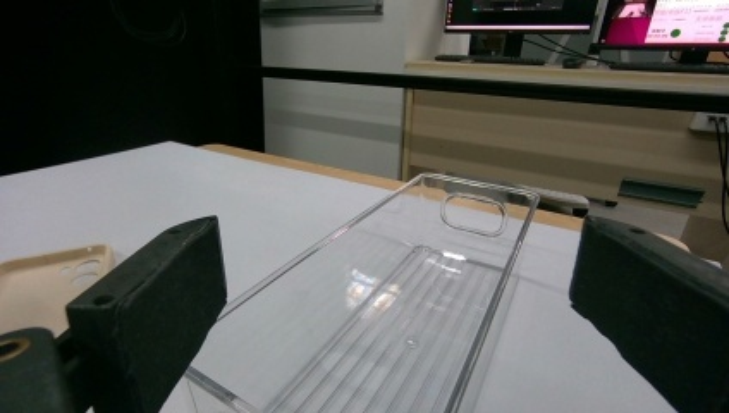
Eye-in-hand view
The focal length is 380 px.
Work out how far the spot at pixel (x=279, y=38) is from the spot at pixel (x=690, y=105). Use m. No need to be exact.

around 1.52 m

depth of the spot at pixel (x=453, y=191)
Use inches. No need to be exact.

around 12 in

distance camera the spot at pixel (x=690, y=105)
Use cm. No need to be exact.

around 85 cm

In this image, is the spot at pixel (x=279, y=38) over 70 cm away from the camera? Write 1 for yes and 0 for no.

1

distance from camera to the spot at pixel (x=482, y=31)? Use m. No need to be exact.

around 1.66 m

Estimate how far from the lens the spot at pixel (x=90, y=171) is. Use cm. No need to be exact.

around 54 cm

